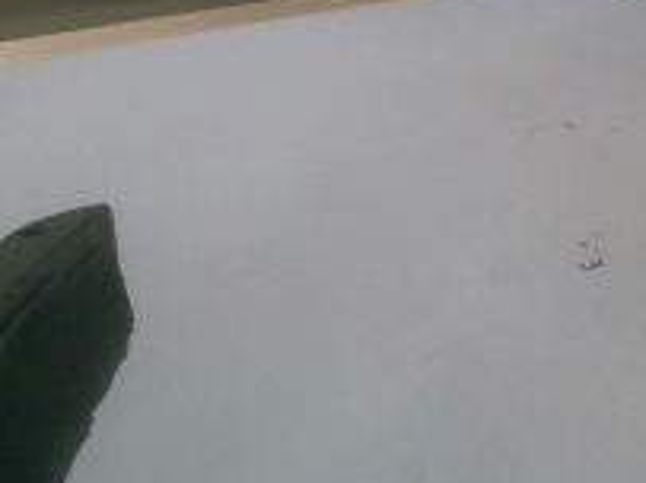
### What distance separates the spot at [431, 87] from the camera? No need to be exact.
40 centimeters.

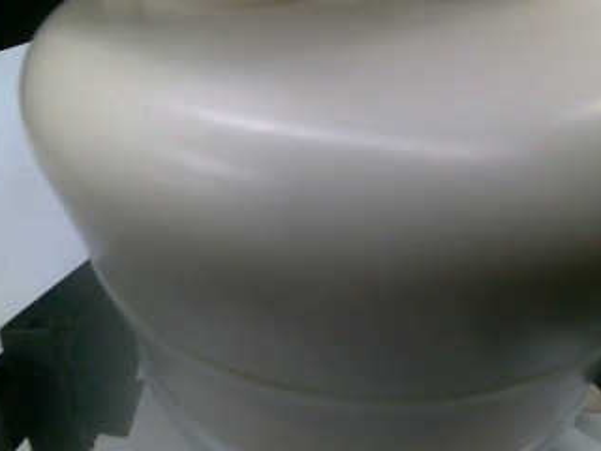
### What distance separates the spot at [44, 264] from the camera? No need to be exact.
17 centimeters.

